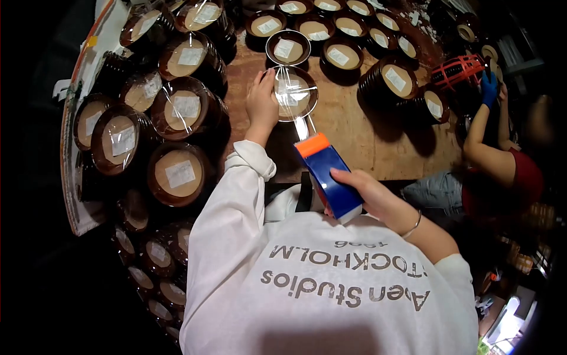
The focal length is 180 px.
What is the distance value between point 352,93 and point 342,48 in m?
0.175

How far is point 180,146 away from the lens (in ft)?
1.116

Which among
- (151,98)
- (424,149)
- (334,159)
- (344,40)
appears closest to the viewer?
(334,159)

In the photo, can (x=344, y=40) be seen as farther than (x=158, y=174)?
Yes

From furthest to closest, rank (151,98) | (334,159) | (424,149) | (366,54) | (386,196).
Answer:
(424,149) → (366,54) → (151,98) → (334,159) → (386,196)

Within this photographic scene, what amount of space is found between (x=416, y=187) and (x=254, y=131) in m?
0.689

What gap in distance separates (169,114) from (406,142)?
32.11 inches

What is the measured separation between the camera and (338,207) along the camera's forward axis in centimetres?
27.9

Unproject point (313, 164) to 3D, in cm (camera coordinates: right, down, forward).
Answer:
(3.4, -2.4, 29.4)

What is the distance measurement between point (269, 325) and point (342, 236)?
7.07 inches

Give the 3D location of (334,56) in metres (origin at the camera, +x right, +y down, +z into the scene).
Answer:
(0.148, -0.429, 0.518)

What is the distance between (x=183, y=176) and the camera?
371 millimetres

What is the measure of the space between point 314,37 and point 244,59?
0.266 metres

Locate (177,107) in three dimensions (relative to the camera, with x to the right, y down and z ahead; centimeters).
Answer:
(-27.0, -16.7, 33.9)

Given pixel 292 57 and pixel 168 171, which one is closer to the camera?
pixel 168 171

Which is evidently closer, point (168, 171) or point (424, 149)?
point (168, 171)

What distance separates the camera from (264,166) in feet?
1.067

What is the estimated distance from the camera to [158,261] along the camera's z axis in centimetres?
40.4

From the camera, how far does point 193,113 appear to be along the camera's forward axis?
1.153ft

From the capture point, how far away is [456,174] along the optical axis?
49.7 centimetres

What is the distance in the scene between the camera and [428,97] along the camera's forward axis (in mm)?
458

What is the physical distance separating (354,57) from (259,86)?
40.9cm

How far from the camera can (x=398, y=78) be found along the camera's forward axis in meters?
0.426
